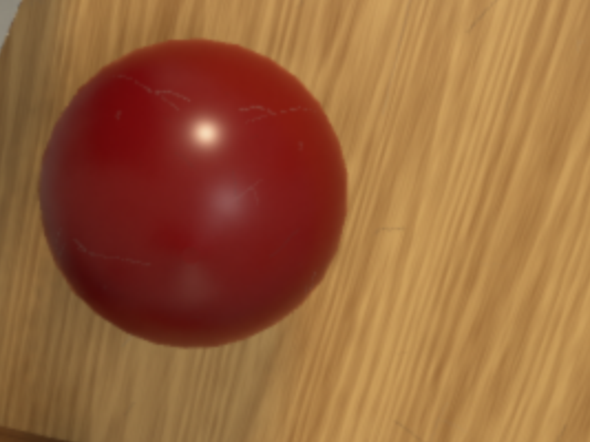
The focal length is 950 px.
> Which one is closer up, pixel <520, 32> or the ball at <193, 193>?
the ball at <193, 193>
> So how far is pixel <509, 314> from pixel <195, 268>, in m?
Best guess: 0.115m.
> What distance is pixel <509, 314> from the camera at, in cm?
26.2cm or so.
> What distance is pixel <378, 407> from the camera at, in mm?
Depth: 269mm.
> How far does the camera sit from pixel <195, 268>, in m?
That's 0.176m.
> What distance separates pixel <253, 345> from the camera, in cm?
25.9cm.
